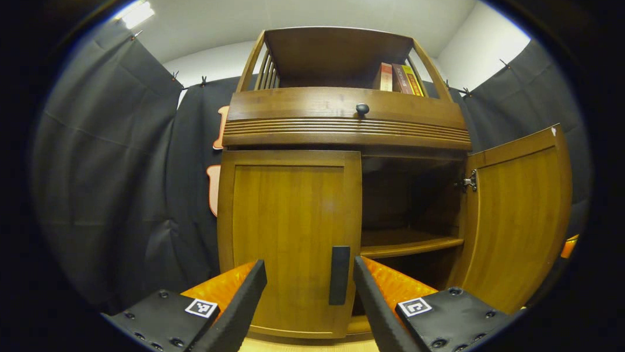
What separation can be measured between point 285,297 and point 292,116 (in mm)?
416

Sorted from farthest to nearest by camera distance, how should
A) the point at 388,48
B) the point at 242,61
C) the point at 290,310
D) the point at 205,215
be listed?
the point at 242,61, the point at 205,215, the point at 388,48, the point at 290,310

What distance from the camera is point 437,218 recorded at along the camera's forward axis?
0.441 metres

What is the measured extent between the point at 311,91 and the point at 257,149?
0.185 meters

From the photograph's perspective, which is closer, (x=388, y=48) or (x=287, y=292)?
(x=287, y=292)

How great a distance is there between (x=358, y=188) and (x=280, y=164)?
154 millimetres

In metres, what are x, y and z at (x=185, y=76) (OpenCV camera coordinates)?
(-1.585, -1.427, 1.615)

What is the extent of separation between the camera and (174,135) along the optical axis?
0.871 metres

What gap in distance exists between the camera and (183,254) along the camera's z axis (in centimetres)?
76.0

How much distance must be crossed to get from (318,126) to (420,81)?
508mm

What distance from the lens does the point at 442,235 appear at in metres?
0.387

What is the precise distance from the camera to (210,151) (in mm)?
904

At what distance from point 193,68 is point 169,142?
1.680m

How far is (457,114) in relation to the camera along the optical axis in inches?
13.32

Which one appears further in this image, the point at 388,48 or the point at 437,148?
the point at 388,48

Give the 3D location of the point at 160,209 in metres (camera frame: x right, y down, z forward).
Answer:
(-0.800, 0.205, 0.730)

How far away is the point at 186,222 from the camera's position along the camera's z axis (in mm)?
826

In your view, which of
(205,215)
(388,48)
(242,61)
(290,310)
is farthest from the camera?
(242,61)

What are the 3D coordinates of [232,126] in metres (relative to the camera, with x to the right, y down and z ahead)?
(-0.170, -0.120, 0.358)

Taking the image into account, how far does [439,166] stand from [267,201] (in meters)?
0.430

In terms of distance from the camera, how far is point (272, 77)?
71.0 cm

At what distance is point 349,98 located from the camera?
0.364 m

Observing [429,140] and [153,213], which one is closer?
[429,140]
